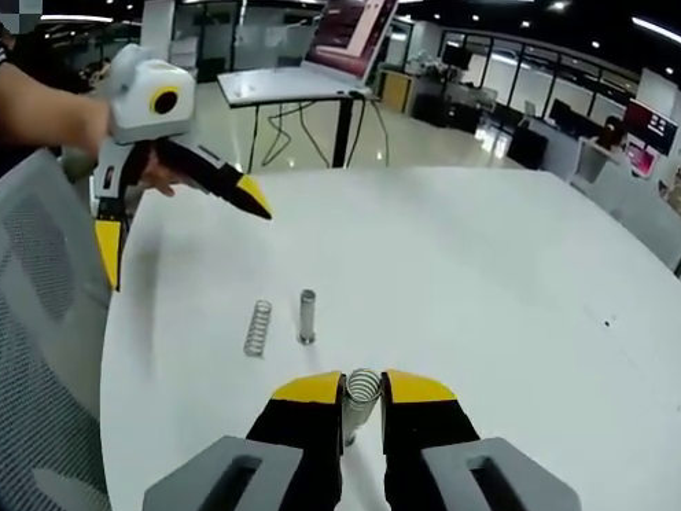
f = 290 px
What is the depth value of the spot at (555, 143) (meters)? About 3.093 m from the camera.
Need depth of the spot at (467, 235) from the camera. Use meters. 0.418 m from the camera.
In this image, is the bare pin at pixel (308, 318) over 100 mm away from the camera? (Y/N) Y
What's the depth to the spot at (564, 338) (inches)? 10.5 in from the camera.
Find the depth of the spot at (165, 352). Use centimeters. I'd say 21.4 cm.
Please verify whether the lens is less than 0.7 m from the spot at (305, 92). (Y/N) Y
